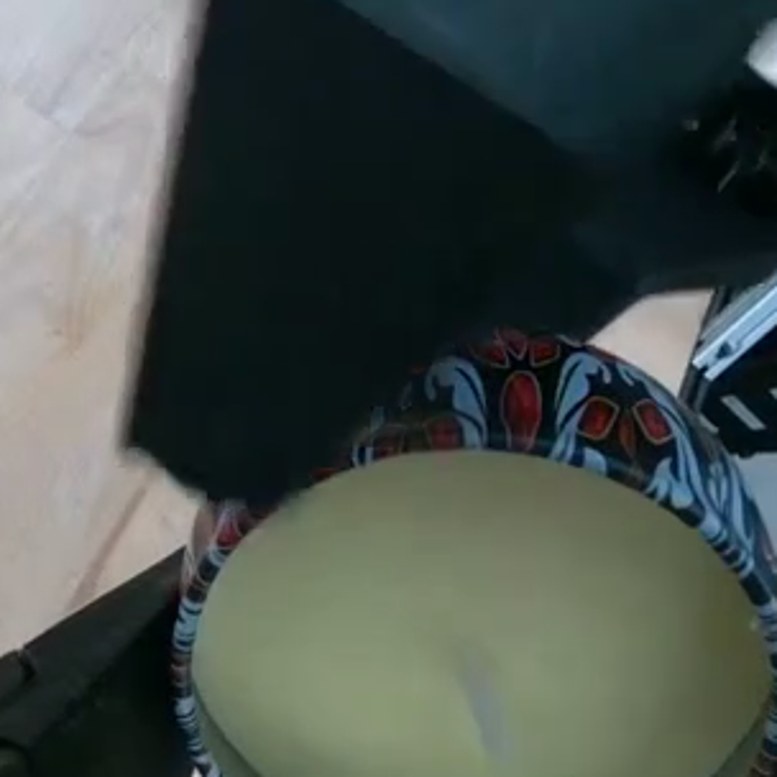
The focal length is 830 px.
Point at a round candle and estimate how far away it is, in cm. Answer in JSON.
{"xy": [481, 668], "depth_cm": 8.3}
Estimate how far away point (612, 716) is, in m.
0.08
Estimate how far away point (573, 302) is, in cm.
13.1
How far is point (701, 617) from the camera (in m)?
0.08
